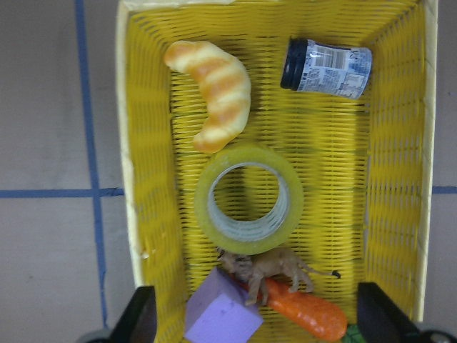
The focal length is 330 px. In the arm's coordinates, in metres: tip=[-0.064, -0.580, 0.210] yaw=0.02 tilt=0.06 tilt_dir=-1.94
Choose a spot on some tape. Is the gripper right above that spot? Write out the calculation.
Tape: at (248, 237)
Going straight down, the gripper lands at: (246, 191)
Gap right in the image ≈ 0.000 m
Gap up in the image ≈ -0.039 m
Image right, in the arm's axes = (cos(yaw), sin(yaw)) = (cos(0.02), sin(0.02)) = (1.000, 0.020)
Image up, in the arm's axes = (-sin(yaw), cos(yaw)) = (-0.020, 1.000)
Move = gap right × image right + gap up × image up = 0.000 × (1.000, 0.020) + (-0.039) × (-0.020, 1.000) = (0.001, -0.039) m
Target = tip + move = (-0.064, -0.580) + (0.001, -0.039) = (-0.063, -0.619) m
Distance to move = √(0.001² + (-0.039)²) = 0.039 m
Lined up (within 0.02 m)? 0.039 ≥ 0.02, so no
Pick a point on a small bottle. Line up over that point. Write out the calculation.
Small bottle: at (316, 67)
Going straight down, the gripper lands at: (246, 191)
Gap right in the image ≈ 0.065 m
Gap up in the image ≈ 0.126 m
Image right, in the arm's axes = (cos(yaw), sin(yaw)) = (cos(0.02), sin(0.02)) = (1.000, 0.020)
Image up, in the arm's axes = (-sin(yaw), cos(yaw)) = (-0.020, 1.000)
Move = gap right × image right + gap up × image up = 0.065 × (1.000, 0.020) + 0.126 × (-0.020, 1.000) = (0.062, 0.127) m
Target = tip + move = (-0.064, -0.580) + (0.062, 0.127) = (-0.002, -0.453) m
Distance to move = √(0.062² + 0.127²) = 0.141 m
Lined up already (within 0.02 m)? 0.141 ≥ 0.02, so no
